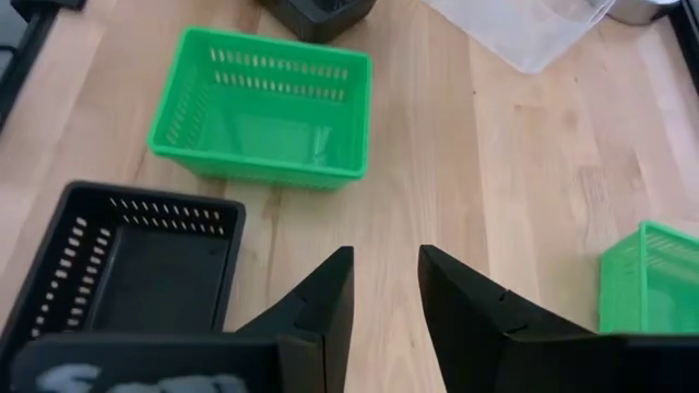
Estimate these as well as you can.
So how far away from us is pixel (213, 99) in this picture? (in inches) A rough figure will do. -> 13
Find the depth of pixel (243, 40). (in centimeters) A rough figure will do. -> 28
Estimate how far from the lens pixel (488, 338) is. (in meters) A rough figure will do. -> 0.06
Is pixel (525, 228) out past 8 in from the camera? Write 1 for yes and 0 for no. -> 1
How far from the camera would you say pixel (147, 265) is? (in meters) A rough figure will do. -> 0.26
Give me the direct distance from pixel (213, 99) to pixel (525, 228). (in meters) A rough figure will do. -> 0.31
